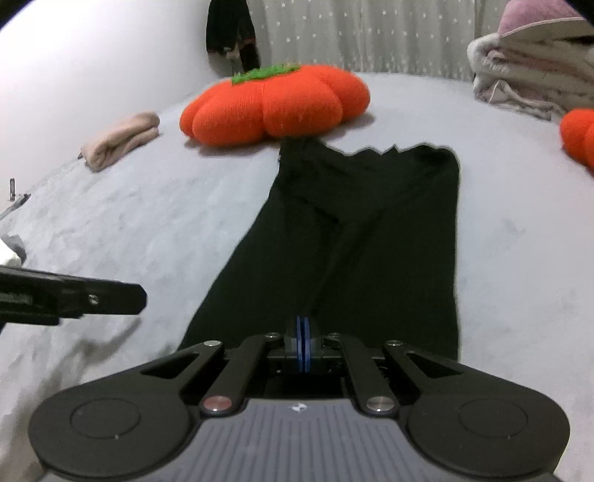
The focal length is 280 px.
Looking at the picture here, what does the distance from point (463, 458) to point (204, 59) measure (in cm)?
276.4

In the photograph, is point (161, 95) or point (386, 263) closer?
point (386, 263)

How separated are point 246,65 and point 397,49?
1.39 m

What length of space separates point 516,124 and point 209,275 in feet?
2.38

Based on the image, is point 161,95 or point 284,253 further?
point 161,95

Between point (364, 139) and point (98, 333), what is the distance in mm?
429

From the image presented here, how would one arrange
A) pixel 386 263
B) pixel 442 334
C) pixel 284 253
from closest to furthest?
pixel 442 334 → pixel 386 263 → pixel 284 253

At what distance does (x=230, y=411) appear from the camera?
54 millimetres

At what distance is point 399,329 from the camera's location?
0.499ft

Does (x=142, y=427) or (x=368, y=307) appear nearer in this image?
(x=142, y=427)

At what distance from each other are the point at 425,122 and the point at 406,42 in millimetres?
1893

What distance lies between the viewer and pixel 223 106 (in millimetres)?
391

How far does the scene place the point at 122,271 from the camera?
24.1 centimetres

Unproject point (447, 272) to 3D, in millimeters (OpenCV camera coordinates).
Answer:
(108, 11, 180)

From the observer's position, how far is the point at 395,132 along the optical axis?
16.19 inches

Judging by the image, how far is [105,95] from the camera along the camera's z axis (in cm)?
124.6

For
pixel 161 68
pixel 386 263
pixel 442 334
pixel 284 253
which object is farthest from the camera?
pixel 161 68

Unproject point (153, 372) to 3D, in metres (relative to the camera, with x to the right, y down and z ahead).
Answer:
(-0.041, 0.033, 0.066)

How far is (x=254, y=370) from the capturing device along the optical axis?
77mm

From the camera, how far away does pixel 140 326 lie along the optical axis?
187mm

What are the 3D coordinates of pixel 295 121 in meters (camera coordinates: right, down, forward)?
(-0.003, -0.203, 0.378)

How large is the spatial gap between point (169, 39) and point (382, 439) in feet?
8.29

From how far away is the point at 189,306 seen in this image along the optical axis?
197 mm
